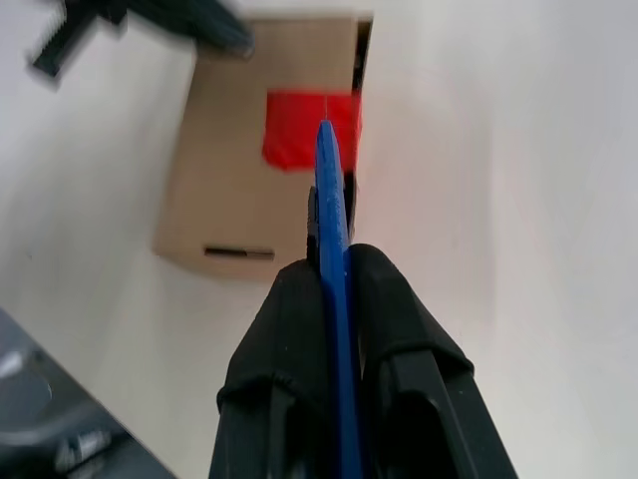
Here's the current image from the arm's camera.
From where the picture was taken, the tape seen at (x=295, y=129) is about 201 millimeters away.
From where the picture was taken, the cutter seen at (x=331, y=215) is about 89 millimeters away.
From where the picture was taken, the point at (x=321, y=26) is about 224 millimeters away.
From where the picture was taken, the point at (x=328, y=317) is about 70 millimeters away.
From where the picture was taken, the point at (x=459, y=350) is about 63 millimeters away.
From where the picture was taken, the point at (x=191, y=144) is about 208 millimeters away.
